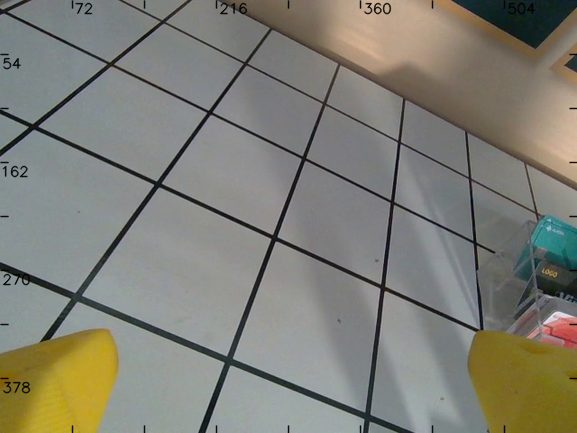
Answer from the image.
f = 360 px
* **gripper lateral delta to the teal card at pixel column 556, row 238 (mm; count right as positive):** +232
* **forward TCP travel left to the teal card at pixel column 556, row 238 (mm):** 200
